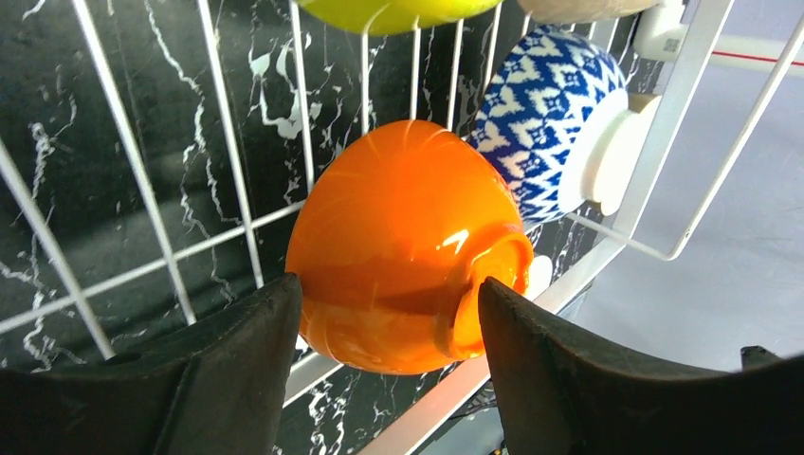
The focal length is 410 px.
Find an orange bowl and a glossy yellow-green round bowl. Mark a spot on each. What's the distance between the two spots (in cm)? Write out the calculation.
Orange bowl: pixel (409, 227), depth ~ 13.1 cm
Glossy yellow-green round bowl: pixel (370, 21), depth ~ 12.6 cm
Offset across the image ~ 6.5 cm
Depth offset = 13.1 - 12.6 = 0.5 cm
Straight-line distance = sqrt(offset across the image**2 + depth offset**2) = sqrt(6.5**2 + 0.5**2) = 6.5 cm
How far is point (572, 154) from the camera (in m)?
0.199
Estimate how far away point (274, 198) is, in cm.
19.9
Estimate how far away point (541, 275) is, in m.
0.380
